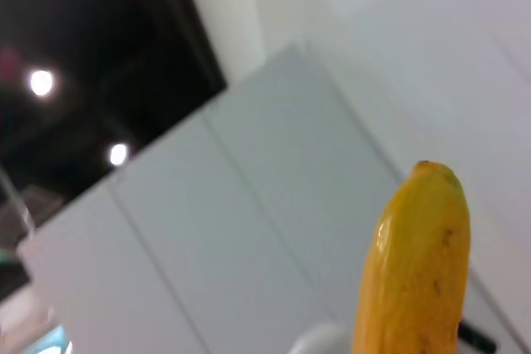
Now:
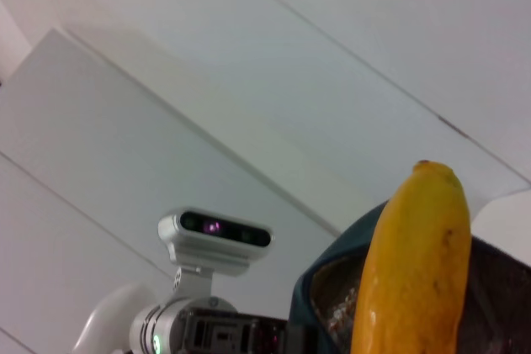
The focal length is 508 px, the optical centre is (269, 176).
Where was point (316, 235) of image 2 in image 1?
[483, 312]
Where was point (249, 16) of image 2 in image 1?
[510, 108]
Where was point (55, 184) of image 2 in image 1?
[254, 181]
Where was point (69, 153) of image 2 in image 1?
[273, 158]
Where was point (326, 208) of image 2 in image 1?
[506, 292]
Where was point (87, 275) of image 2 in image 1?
[256, 268]
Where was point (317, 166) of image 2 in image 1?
[517, 253]
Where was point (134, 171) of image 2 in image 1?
[323, 191]
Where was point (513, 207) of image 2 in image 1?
out of view
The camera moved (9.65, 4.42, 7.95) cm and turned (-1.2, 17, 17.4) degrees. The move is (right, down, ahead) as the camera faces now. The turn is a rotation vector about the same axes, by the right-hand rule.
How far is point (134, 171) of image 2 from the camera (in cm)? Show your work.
In image 1: (323, 191)
Lens distortion: small
Corrected for the turn = (323, 191) rotated by (1.2, -17, -17.4) degrees = (174, 187)
Parallax in x = 174 - 134 = 40 px
Pixels from centre = 174 - 269 = -95 px
Depth = (focal length * move right - pixels from centre * move ahead) / parallax = (508 * 9.65 - (-95) * 7.95) / 40 = (4902.2 - (-755.25)) / 40 = 5657.45 / 40 = 141.4 cm
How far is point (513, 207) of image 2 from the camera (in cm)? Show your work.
In image 1: out of view, so can't triangulate
Depth ~ 64.7 cm
